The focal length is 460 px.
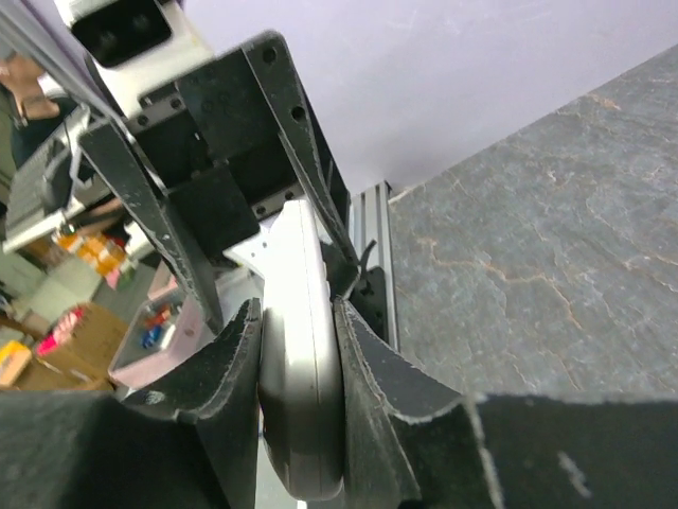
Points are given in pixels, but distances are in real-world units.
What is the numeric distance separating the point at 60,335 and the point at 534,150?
9.059ft

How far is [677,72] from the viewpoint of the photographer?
56.8 centimetres

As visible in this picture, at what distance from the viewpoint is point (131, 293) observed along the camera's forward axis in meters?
3.520

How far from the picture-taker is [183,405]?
66 millimetres

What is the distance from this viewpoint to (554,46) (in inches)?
25.71

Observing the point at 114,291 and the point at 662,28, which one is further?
the point at 114,291

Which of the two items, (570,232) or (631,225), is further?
(570,232)

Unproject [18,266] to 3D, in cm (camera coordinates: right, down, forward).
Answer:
(-330.3, 12.5, 444.4)

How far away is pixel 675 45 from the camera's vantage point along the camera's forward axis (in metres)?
0.600

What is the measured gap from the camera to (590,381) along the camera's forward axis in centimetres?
39.4

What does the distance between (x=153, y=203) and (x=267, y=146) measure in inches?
2.96

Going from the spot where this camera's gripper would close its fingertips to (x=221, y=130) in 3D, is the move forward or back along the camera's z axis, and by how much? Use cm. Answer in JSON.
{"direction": "forward", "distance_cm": 9.7}

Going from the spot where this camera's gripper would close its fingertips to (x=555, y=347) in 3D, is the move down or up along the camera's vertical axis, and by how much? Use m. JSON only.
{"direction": "down", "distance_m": 0.067}

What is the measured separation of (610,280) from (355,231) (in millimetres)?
396

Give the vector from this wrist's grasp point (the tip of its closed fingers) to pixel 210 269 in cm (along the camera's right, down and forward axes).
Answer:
(-5.8, -0.9, 9.7)

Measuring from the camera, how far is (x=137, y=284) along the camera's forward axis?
354.4 cm

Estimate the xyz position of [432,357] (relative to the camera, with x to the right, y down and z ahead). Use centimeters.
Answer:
(10.0, 11.2, 50.4)

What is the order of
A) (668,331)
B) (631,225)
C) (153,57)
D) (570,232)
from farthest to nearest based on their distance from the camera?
(570,232)
(631,225)
(668,331)
(153,57)

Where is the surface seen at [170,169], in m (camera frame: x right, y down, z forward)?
(-0.095, -0.048, 0.251)

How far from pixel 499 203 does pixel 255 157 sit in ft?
1.390

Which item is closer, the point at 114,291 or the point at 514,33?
the point at 514,33

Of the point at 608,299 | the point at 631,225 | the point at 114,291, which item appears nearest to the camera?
the point at 608,299

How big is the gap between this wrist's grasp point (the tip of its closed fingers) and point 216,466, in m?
0.089

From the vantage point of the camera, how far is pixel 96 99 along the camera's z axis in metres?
0.686

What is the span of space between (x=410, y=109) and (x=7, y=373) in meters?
3.044

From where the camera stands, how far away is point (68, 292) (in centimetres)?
441.8

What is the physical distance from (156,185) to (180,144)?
3.1 centimetres
